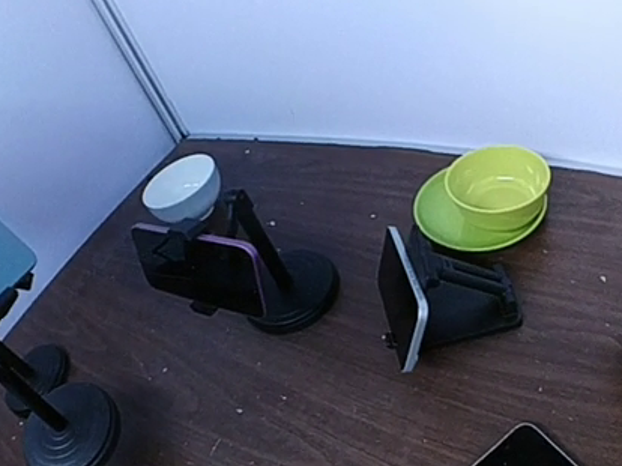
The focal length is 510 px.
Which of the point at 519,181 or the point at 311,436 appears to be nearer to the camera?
the point at 311,436

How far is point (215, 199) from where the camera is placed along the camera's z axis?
71.8cm

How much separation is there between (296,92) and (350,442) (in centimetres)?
54.1

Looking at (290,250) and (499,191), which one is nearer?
(499,191)

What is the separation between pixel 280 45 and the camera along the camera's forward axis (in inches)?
28.39

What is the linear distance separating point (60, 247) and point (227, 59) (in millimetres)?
448

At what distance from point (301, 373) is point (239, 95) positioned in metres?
0.531

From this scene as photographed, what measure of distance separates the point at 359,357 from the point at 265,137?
491 millimetres

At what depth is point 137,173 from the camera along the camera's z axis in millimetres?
972

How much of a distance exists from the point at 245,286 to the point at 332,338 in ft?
0.447

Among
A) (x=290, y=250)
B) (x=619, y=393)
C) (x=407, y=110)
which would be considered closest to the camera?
(x=619, y=393)

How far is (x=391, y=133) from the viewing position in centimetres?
72.5

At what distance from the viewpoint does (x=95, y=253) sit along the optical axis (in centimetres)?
78.7

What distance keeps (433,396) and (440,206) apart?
0.776 feet

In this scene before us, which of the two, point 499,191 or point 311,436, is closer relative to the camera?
point 311,436

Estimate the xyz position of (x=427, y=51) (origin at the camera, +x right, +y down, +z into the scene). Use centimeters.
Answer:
(14.4, -22.7, 59.8)

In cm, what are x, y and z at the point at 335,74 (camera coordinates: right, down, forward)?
(3.5, -22.7, 70.6)

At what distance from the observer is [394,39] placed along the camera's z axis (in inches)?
24.11

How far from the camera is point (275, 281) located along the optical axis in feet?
1.812

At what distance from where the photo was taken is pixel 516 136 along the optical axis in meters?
0.609

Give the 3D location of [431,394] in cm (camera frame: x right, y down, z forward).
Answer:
(10.6, 13.9, 42.0)

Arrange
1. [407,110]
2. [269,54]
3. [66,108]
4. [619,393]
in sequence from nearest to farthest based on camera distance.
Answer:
[619,393] → [407,110] → [269,54] → [66,108]

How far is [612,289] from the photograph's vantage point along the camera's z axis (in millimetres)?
426
